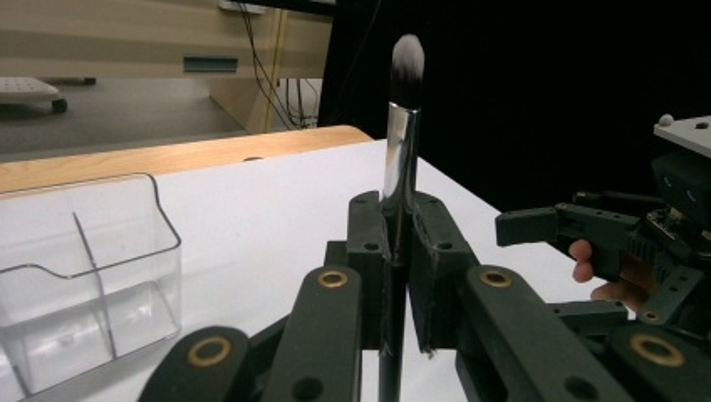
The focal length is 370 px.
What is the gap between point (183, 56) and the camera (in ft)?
4.430

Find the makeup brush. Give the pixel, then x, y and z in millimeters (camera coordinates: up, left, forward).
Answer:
[401, 143], at (14, -11, 87)

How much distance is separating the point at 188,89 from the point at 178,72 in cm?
77.2

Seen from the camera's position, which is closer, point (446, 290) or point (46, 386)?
point (446, 290)

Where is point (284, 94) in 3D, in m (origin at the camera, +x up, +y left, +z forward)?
(0.530, 0.356, 1.808)

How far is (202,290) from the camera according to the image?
29.3 centimetres

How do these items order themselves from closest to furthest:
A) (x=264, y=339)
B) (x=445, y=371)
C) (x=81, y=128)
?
(x=264, y=339) < (x=445, y=371) < (x=81, y=128)

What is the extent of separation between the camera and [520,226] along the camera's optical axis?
261mm

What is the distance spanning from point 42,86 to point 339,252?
1.920m

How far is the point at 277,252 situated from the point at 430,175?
0.308 meters

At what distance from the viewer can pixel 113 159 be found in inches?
16.96

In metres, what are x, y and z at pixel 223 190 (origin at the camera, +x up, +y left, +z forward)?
(0.012, 0.148, 0.407)

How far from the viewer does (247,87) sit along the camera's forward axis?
5.810 ft

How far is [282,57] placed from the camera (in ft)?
5.362

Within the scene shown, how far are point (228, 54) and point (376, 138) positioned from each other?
28.27 inches

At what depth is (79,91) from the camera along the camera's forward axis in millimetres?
1727

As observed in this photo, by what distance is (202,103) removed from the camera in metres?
1.970

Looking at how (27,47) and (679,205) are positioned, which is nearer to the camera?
(679,205)
